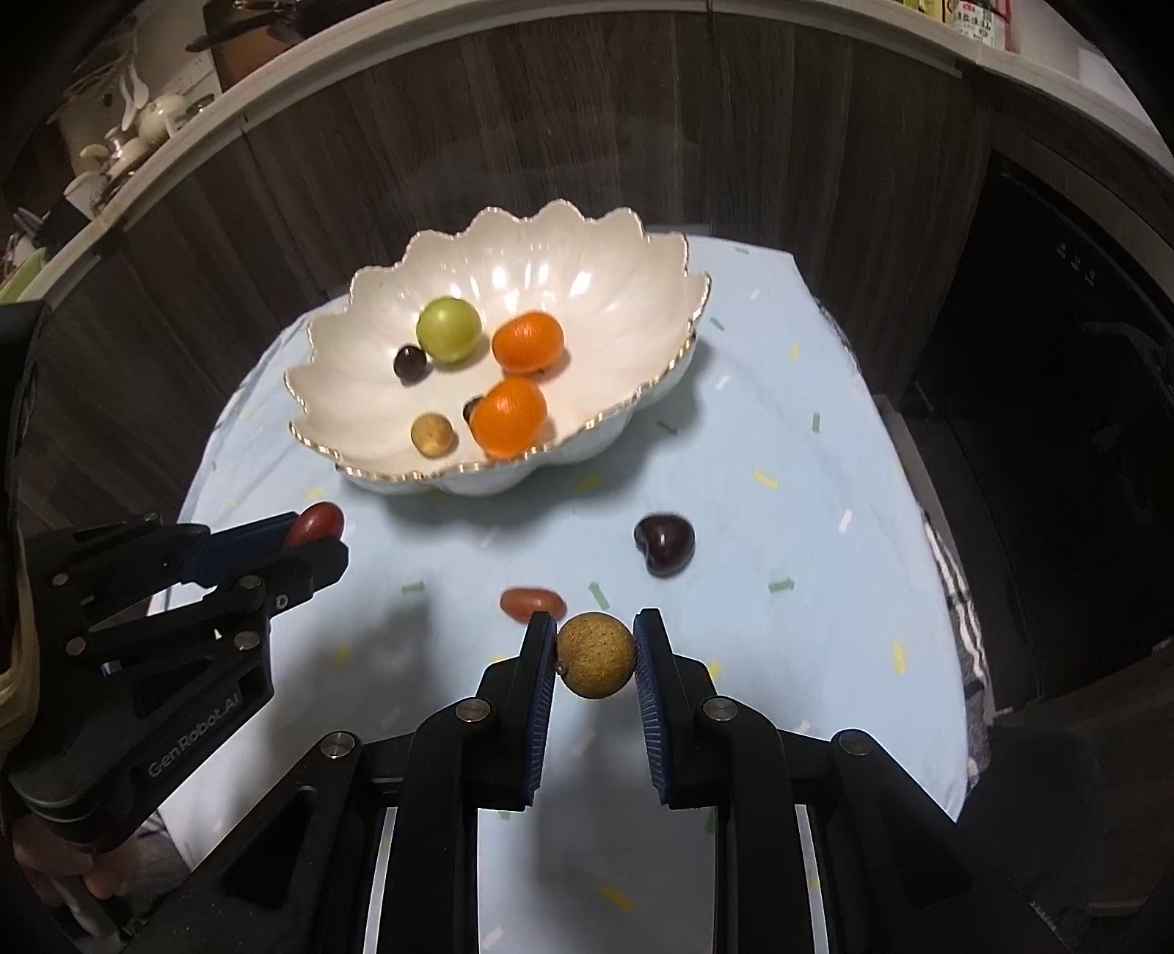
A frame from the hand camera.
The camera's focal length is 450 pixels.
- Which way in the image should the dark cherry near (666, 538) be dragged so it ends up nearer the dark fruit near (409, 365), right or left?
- left
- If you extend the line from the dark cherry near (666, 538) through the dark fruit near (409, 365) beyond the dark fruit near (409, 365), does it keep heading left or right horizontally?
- left
